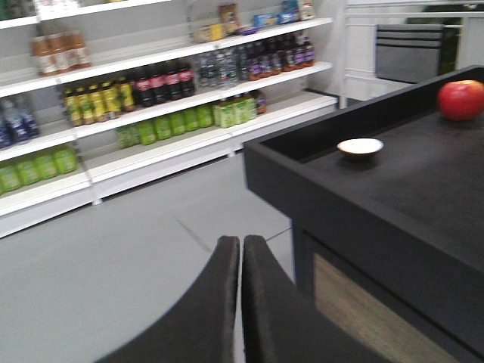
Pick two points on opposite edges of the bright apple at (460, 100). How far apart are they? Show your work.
Physical size ≈ 8.5 cm
Edges: (460, 81), (460, 119)
Size in pixels = 119 - 81 = 38 px
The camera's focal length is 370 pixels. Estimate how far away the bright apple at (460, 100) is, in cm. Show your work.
Depth = focal length · physical size / size in pixels = 370 · 8.5 / 38 = 82.8 cm
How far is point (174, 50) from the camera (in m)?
2.332
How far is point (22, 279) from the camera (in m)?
1.707
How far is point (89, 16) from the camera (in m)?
2.253
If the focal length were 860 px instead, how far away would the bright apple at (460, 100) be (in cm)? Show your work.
Depth = focal length · physical size / size in pixels = 860 · 8.5 / 38 = 192.4 cm
